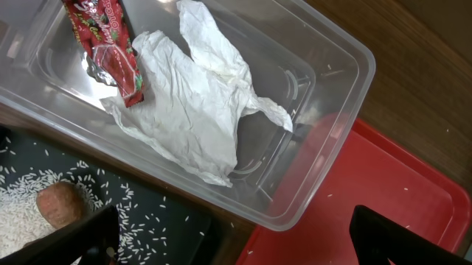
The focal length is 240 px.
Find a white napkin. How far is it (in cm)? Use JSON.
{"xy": [200, 96], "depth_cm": 26.9}
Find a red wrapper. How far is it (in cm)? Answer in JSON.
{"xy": [96, 15], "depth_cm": 25.2}
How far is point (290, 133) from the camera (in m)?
0.306
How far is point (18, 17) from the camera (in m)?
0.228
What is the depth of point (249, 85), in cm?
27.7
